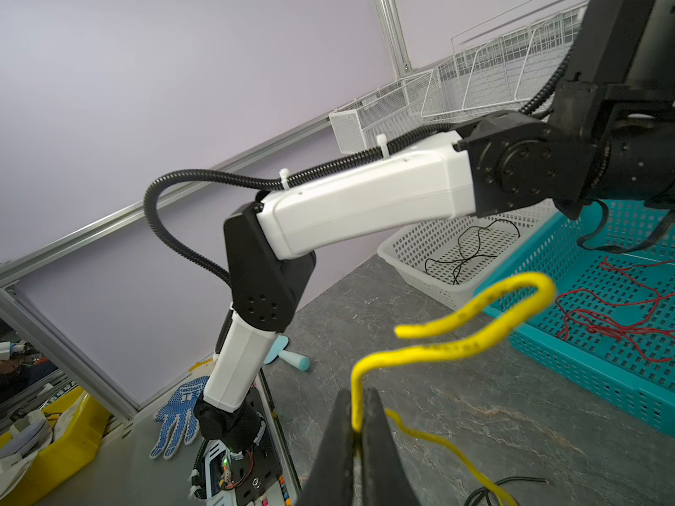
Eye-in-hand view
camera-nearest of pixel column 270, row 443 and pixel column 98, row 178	Pixel column 270, row 443.
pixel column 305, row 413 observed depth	52 centimeters.
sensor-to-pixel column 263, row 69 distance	67 centimeters.
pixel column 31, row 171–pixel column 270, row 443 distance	63 centimeters.
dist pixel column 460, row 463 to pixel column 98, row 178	78 centimeters.
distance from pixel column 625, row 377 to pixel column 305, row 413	45 centimeters.
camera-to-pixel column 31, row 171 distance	55 centimeters.
